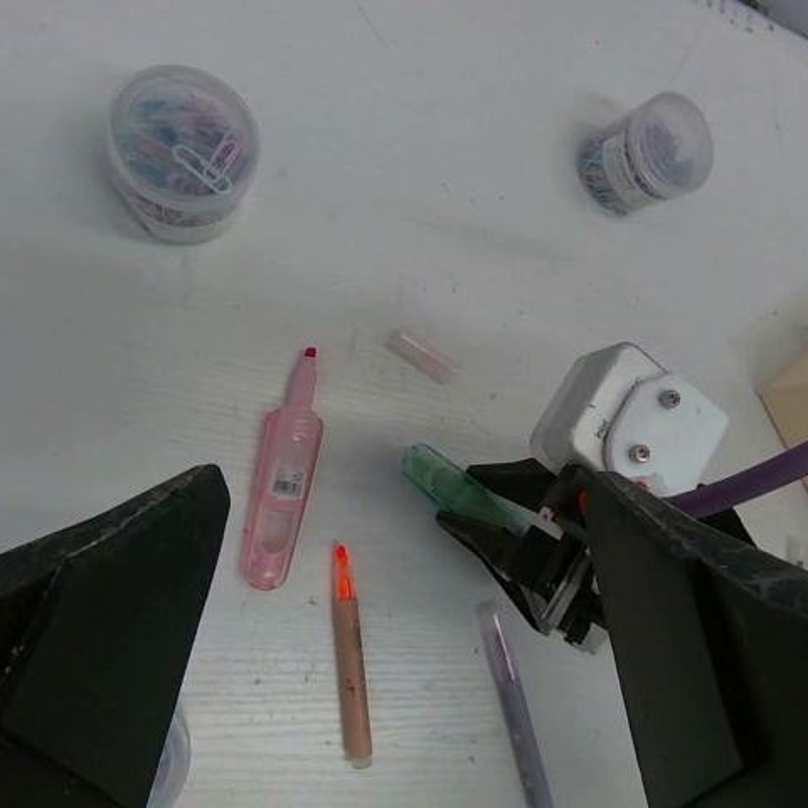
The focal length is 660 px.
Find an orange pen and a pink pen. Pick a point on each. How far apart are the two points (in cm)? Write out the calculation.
Orange pen: pixel (347, 618), depth: about 32.0 cm
Pink pen: pixel (292, 428), depth: about 31.5 cm
Offset in the image plane: about 9.6 cm
Depth offset = 32.0 - 31.5 = 0.5 cm
Total distance = sqrt(offset in the image plane^2 + depth offset^2) = sqrt(9.6^2 + 0.5^2) = 9.6 cm
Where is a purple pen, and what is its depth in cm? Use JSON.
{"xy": [512, 697], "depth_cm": 35.3}
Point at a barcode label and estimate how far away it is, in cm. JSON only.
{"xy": [288, 483], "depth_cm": 31.0}
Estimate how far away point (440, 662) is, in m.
0.34
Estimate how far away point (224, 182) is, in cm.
27.2
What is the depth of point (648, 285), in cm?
42.7
